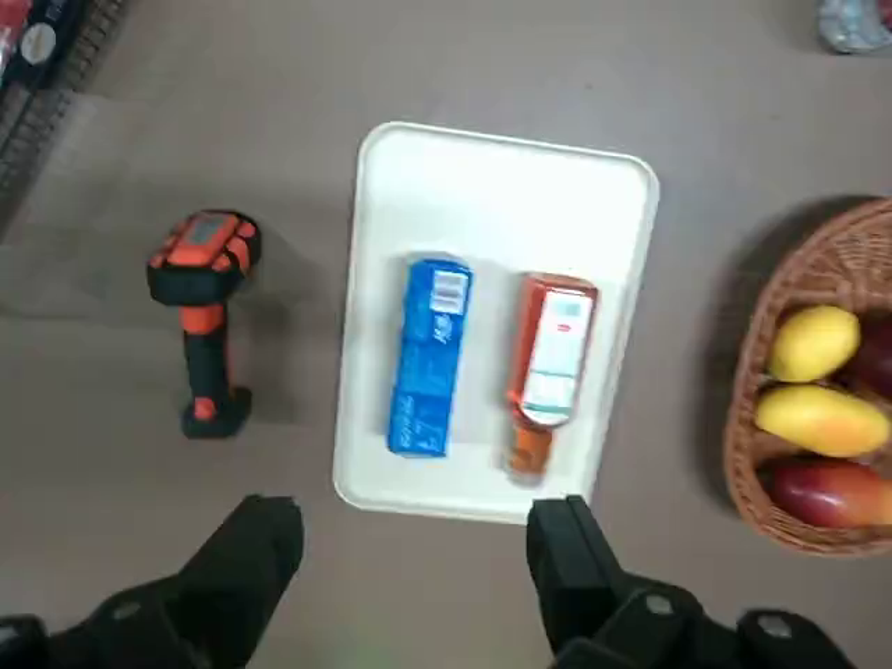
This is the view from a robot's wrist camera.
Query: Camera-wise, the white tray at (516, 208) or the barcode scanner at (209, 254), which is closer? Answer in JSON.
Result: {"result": "barcode scanner"}
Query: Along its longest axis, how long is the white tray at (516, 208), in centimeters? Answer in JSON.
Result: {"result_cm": 38.0}
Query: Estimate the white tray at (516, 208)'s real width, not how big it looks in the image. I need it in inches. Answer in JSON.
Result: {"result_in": 10.6}
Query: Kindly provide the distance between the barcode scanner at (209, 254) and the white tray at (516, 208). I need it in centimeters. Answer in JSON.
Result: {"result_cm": 26.1}
